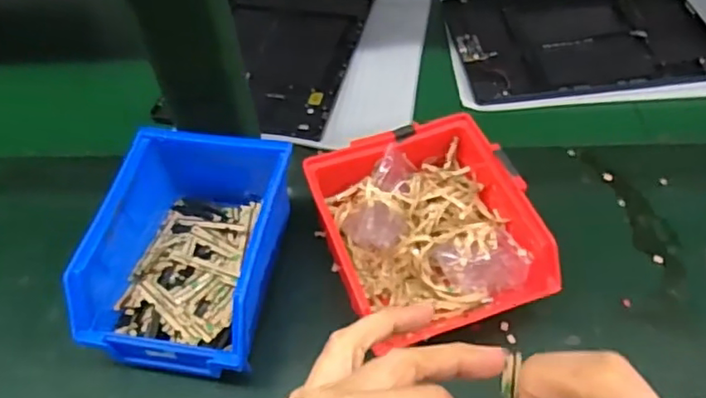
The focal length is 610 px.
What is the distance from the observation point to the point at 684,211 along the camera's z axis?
0.435 meters

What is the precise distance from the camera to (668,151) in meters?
0.468

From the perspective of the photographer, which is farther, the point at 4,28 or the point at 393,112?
the point at 4,28

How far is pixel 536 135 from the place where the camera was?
48.4cm

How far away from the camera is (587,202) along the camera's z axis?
1.454 feet

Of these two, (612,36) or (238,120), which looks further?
(612,36)

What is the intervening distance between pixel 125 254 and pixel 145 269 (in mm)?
17

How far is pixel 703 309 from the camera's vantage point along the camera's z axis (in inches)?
15.48

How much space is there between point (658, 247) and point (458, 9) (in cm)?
31.4

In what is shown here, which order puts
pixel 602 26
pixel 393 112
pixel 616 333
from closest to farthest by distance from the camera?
pixel 616 333, pixel 393 112, pixel 602 26

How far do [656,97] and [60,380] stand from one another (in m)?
0.504

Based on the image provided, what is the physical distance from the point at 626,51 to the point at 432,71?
0.589 feet

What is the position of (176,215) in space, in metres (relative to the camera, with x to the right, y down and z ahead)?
(-0.127, 0.012, 0.434)

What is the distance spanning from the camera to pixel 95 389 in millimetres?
378

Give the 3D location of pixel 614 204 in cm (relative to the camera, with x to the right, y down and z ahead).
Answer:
(19.1, 0.4, 44.1)

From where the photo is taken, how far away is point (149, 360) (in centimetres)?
35.9

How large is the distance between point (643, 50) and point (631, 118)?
0.101 metres

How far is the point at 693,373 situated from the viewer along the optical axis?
0.366 meters

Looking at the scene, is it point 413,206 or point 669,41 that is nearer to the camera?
point 413,206

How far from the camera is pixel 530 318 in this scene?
15.50 inches

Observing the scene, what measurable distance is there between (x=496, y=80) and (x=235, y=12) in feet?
0.899

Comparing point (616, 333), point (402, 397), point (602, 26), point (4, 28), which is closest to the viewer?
point (402, 397)

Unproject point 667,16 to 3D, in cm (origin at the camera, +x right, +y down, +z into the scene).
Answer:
(30.4, -17.6, 58.5)
